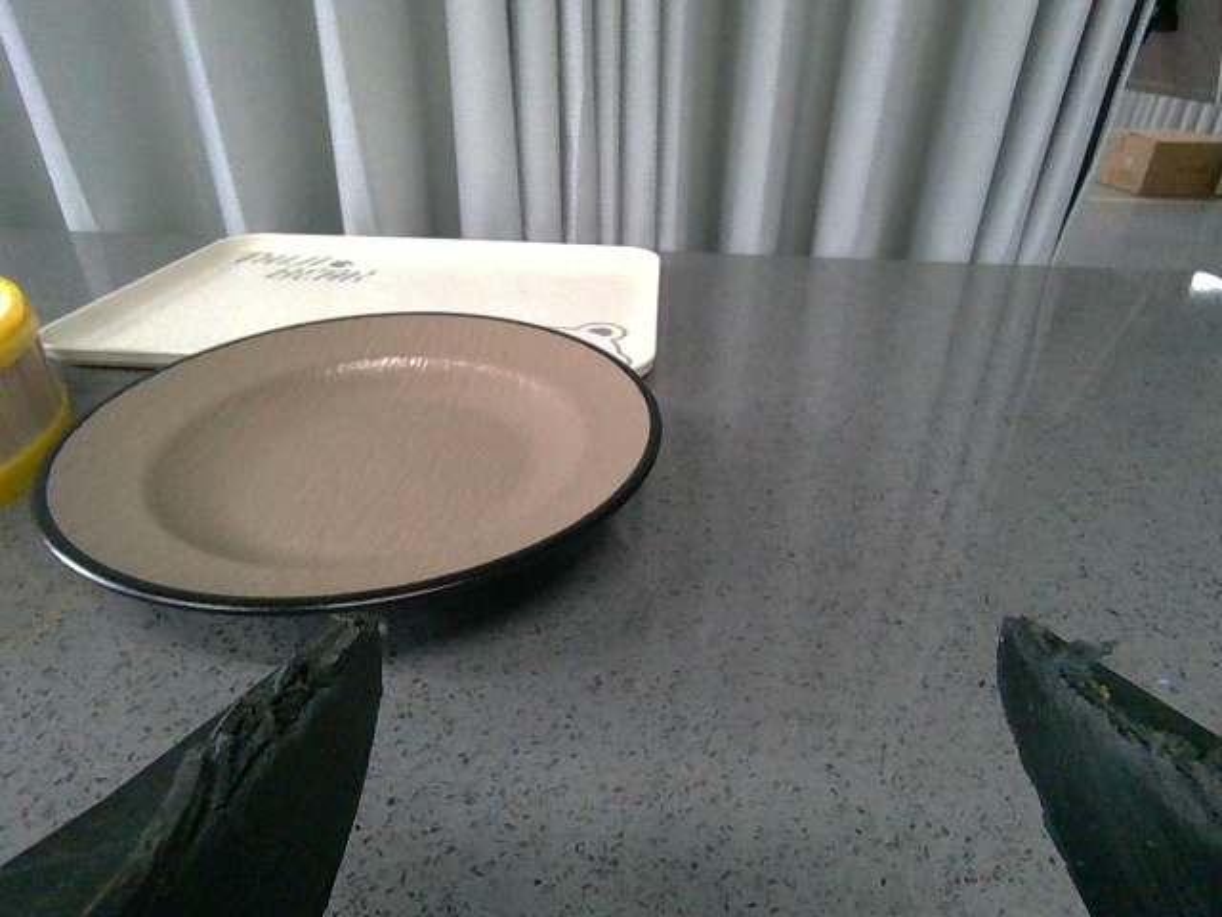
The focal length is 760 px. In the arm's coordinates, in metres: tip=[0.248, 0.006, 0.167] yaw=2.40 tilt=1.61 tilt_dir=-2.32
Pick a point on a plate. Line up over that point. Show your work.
Plate: at (371, 459)
Going straight down, the gripper lands: below the picture
Error right in the picture ≈ -0.112 m
Error up in the picture ≈ 0.212 m
Picture right, in the arm's axes = (cos(yaw), sin(yaw)) = (cos(2.40), sin(2.40)) = (-0.737, 0.675)
Picture up, in the arm's axes = (-sin(yaw), cos(yaw)) = (-0.675, -0.737)
Move = error right * picture right + error up * picture up = -0.112 * (-0.737, 0.675) + 0.212 * (-0.675, -0.737) = (-0.061, -0.232) m
Target = tip + move = (0.248, 0.006) + (-0.061, -0.232) = (0.187, -0.226) m
Distance to move = sqrt((-0.061)^2 + (-0.232)^2) = 0.240 m
Already lined up (within 0.02 m)? 0.240 >= 0.02, so no
